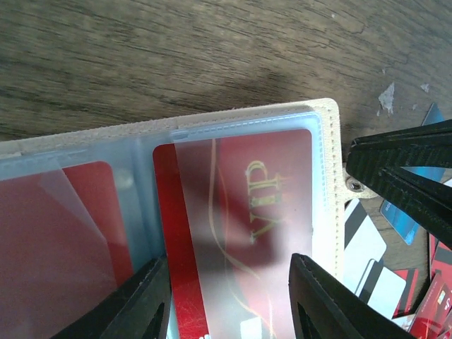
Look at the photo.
Is the beige card holder at (32,153) on the right-hand or left-hand side of the red VIP card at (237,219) in this picture?
left
Vertically in the image, from the red VIP card to the beige card holder at (32,153): up or down?
up
